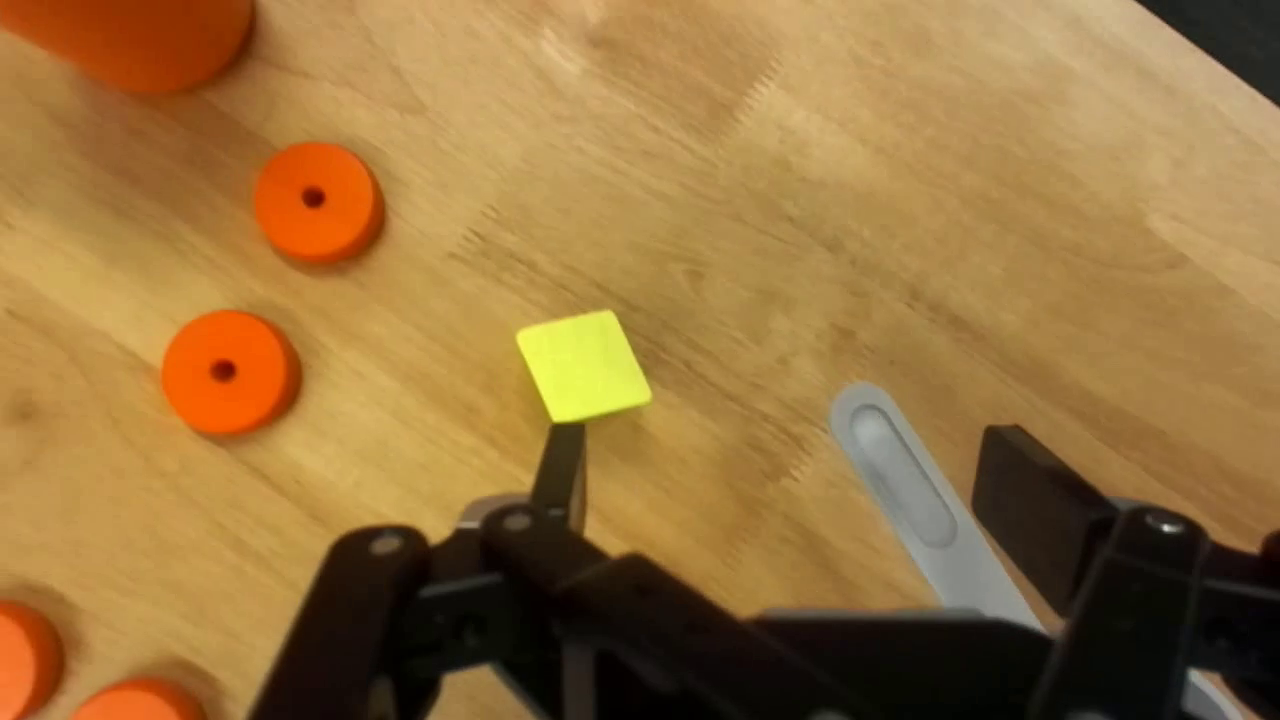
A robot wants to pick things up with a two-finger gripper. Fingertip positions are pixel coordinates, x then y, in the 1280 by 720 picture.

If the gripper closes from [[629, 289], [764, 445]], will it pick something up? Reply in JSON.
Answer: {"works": false, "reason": "slips"}

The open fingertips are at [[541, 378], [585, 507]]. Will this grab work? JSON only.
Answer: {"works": false, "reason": "finger_hits_object"}

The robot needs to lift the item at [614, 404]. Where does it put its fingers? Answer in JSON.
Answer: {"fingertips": [[490, 334], [670, 410]]}

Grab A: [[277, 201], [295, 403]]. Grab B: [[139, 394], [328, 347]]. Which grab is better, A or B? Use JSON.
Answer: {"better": "B", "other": "finger_hits_object"}

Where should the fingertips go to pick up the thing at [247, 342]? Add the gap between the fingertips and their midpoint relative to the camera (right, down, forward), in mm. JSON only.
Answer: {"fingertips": [[218, 464], [254, 280]], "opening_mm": 57, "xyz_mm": [-124, 2, 224]}

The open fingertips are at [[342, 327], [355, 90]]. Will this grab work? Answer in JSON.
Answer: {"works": true}

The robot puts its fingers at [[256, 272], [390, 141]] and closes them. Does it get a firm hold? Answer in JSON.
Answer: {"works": true}

